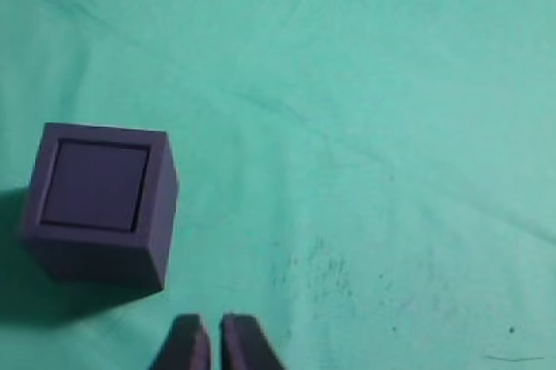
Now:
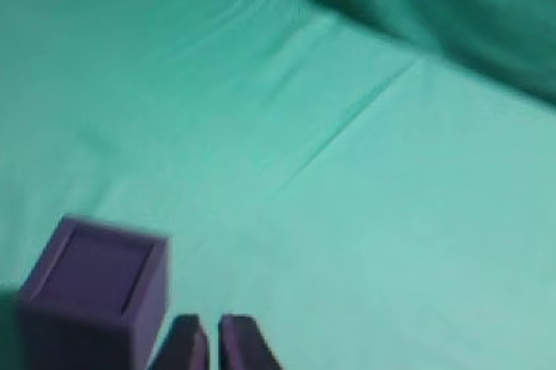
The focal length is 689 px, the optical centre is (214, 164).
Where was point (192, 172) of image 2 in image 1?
[177, 19]
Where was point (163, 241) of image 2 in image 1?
[161, 135]
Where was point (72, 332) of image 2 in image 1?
[84, 251]
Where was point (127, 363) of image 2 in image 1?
[149, 270]
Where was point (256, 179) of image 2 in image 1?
[251, 17]
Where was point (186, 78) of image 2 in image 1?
out of view
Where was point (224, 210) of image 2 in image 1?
[220, 62]
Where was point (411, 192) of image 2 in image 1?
[426, 6]
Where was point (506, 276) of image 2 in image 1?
[534, 94]
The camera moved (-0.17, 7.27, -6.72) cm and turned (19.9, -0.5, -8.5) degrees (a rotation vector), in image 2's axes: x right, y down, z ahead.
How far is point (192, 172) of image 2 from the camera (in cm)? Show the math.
Same point in image 1: (177, 19)
Lens distortion: small
With the camera's turn undone = (177, 19) rotated by (-19.9, 0.5, 8.5) degrees = (187, 257)
Parallax in y = 257 - 172 = 85 px
Pixels from centre = 257 - 164 = 93 px
Depth = (focal length · move down - pixels from centre · move ahead) / parallax = (689 · 7.27 - 93 · (-6.72)) / 85 = (5009.03 - (-624.96)) / 85 = 5633.99 / 85 = 66.3 cm
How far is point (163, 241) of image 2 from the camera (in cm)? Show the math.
Same point in image 1: (161, 135)
Lens distortion: small
With the camera's turn undone = (161, 135) rotated by (-19.9, 0.5, 8.5) degrees = (151, 372)
Parallax in y = 372 - 241 = 131 px
Pixels from centre = 372 - 164 = 208 px
Depth = (focal length · move down - pixels from centre · move ahead) / parallax = (689 · 7.27 - 208 · (-6.72)) / 131 = (5009.03 - (-1397.76)) / 131 = 6406.79 / 131 = 48.9 cm
